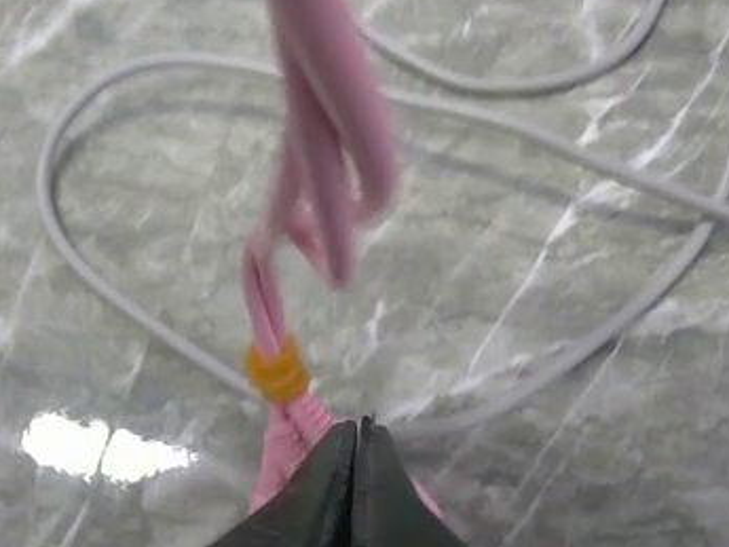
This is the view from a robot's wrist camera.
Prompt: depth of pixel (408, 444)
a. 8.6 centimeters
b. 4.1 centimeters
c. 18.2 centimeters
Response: c

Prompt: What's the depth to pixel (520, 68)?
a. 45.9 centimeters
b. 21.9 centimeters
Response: b

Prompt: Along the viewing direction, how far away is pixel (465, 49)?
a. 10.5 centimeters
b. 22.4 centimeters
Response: b

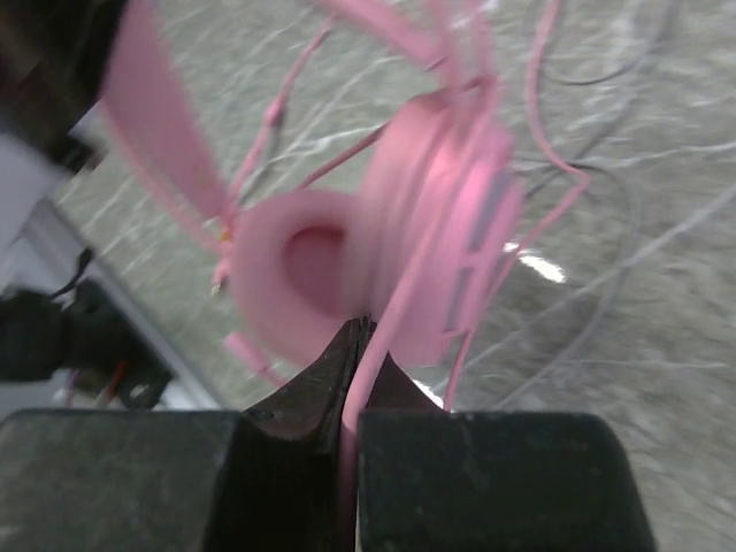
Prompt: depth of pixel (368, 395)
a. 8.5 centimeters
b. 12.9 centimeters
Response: a

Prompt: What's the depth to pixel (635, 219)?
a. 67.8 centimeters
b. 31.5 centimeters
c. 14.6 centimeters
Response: b

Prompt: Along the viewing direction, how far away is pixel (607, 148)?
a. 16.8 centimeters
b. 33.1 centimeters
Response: b

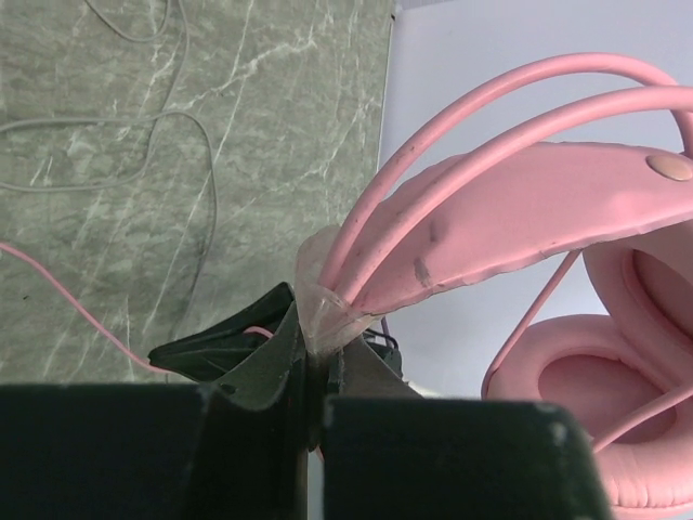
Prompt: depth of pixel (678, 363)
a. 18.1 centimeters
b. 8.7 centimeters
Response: a

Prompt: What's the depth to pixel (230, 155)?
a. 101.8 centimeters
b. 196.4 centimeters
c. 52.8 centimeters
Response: c

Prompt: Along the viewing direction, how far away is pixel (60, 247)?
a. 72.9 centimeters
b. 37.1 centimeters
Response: b

